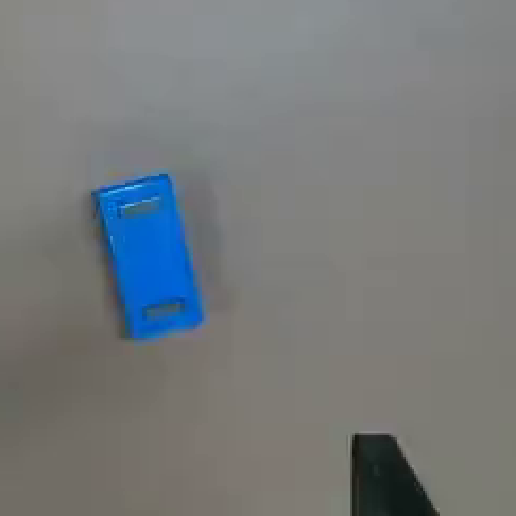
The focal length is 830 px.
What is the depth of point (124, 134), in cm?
59.0
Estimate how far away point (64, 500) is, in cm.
60.2
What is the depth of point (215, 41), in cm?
58.8
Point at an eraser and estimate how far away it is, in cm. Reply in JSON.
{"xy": [149, 253], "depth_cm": 56.4}
